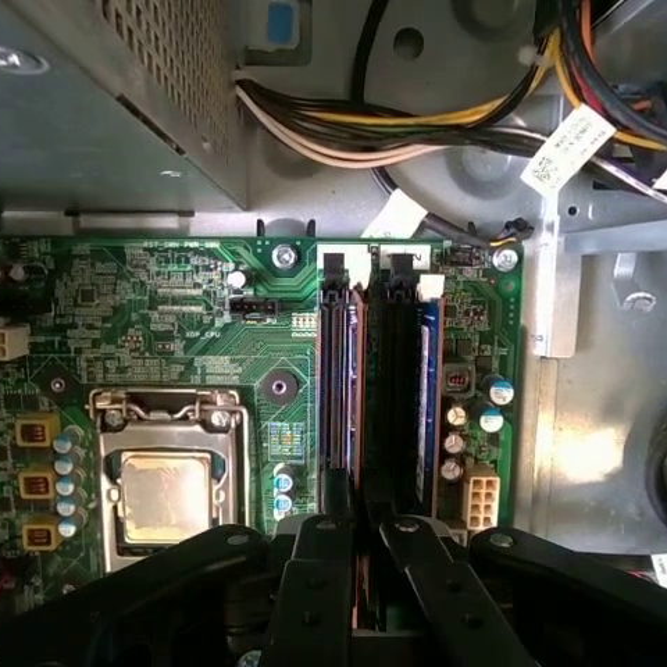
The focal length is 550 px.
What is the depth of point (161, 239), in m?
0.180
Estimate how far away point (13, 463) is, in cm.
18.9
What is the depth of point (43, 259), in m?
0.180
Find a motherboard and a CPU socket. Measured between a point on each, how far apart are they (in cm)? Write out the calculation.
Motherboard: at (88, 402), depth ≈ 18.6 cm
CPU socket: at (175, 471), depth ≈ 18.4 cm
Difference across the image ≈ 3.8 cm
Depth difference = 18.6 - 18.4 = 0.2 cm
Straight-line distance = √(difference across the image² + depth difference²) = √(3.8² + 0.2²) = 3.8 cm
